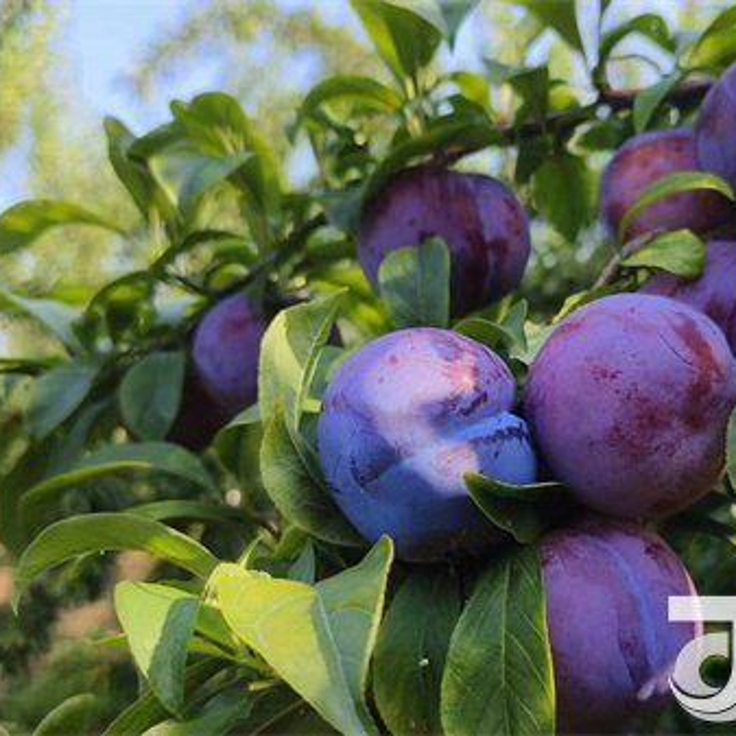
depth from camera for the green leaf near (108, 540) That's 44.9 cm.
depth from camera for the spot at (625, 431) That's 43.2 cm.
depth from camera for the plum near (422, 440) That's 43.1 cm.
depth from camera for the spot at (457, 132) That's 59.4 cm.
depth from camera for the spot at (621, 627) That's 42.6 cm.
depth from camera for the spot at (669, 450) That's 43.8 cm.
